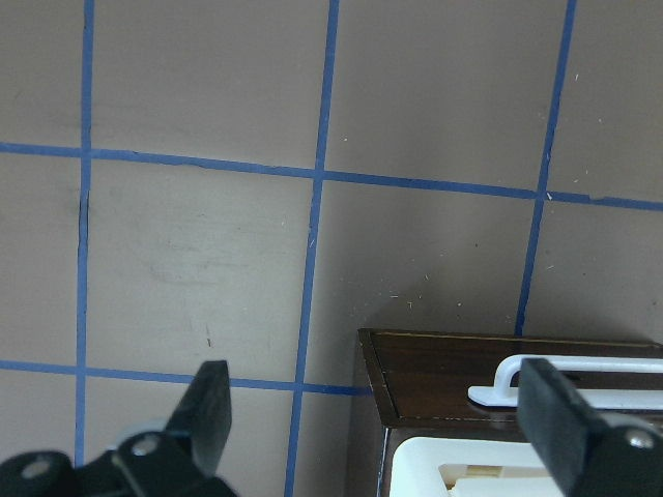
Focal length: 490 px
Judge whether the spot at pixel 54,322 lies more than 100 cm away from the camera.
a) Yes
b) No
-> b) No
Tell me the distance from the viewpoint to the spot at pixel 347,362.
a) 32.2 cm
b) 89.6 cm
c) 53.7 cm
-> c) 53.7 cm
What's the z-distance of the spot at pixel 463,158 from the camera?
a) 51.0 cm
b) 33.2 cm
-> a) 51.0 cm
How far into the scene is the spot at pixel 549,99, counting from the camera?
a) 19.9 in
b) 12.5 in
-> a) 19.9 in
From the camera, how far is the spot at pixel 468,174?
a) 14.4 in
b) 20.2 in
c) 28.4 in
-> b) 20.2 in
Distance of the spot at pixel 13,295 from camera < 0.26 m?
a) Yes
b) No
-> b) No
